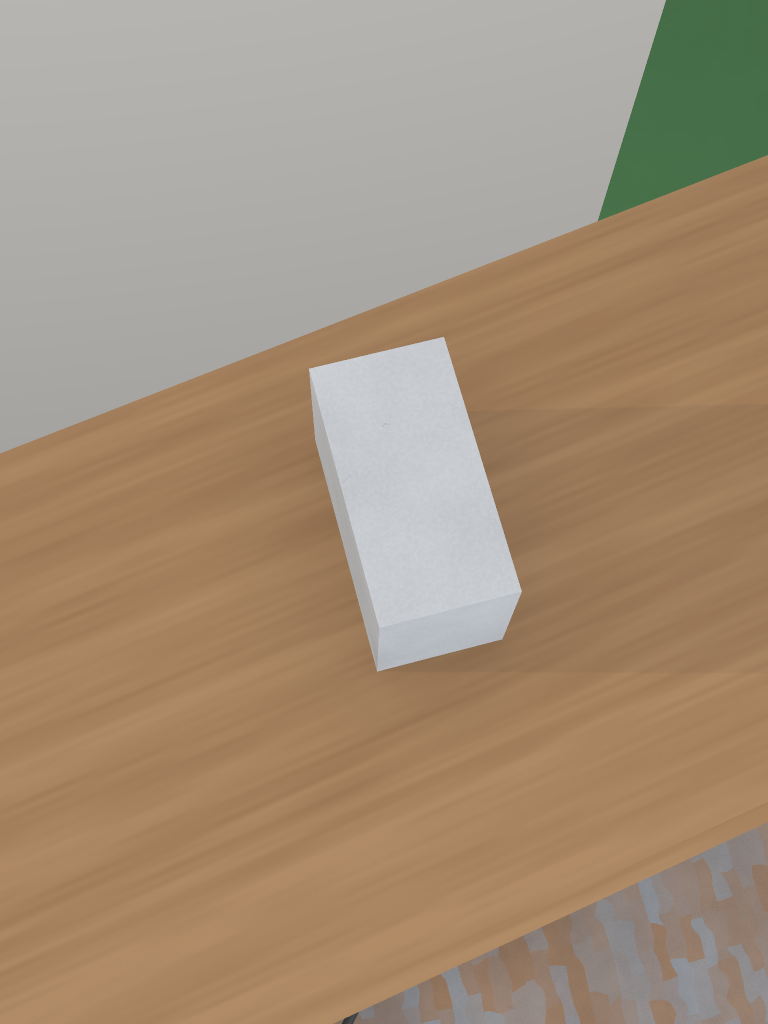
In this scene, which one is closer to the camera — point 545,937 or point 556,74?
point 545,937

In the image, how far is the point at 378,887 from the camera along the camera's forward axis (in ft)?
1.03

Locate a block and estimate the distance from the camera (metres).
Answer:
(412, 503), 0.297 metres

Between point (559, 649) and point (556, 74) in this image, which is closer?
point (559, 649)

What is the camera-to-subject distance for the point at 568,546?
340 millimetres

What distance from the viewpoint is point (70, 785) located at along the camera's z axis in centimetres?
32.0

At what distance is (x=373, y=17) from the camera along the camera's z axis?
3.368ft

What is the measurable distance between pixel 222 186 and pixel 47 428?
19.11 inches

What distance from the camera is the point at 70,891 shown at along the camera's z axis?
1.026 ft

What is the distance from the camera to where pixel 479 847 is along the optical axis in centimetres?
31.7

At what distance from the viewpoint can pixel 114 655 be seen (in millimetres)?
330

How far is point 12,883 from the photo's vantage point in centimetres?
31.3

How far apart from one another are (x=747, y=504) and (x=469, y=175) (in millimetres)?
970

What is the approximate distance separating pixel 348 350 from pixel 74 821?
13.2 centimetres

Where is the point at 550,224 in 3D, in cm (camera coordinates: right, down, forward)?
(16.5, -28.4, 138.8)

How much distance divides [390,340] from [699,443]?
8.2 centimetres

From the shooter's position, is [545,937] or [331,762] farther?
[545,937]

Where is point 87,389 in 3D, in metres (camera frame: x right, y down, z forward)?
(-0.317, -0.131, 1.501)
